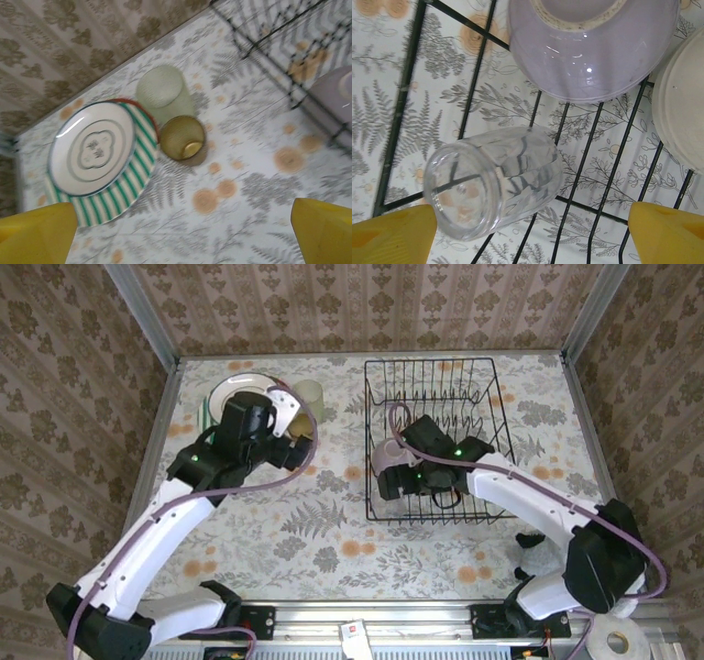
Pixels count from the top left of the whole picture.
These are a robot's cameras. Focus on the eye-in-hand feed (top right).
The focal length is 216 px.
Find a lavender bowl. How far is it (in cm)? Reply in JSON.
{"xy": [588, 49], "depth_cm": 11.1}
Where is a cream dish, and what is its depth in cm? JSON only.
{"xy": [682, 115], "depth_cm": 12.5}
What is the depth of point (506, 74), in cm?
21.1
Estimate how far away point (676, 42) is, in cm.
17.4
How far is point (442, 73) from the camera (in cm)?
22.8
